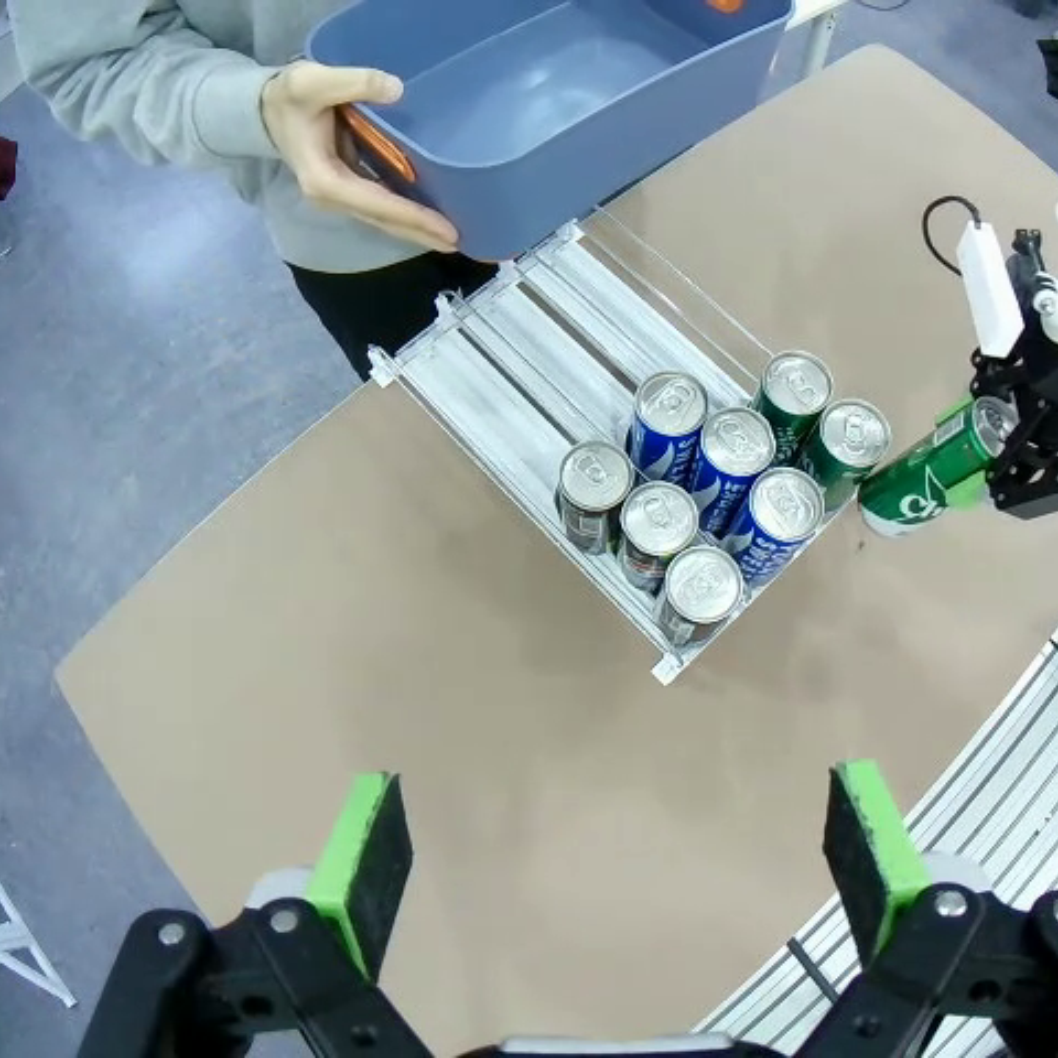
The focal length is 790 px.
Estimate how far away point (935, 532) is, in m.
0.67
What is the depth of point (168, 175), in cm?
185.3
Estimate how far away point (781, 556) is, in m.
0.55
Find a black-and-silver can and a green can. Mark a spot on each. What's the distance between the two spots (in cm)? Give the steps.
Black-and-silver can: pixel (598, 472), depth ≈ 53.9 cm
Green can: pixel (851, 439), depth ≈ 53.4 cm
Gap across the image ≈ 17.8 cm
Depth gap = 53.9 - 53.4 = 0.5 cm
Distance = √(gap across the image² + depth gap²) = √(17.8² + 0.5²) = 17.8 cm
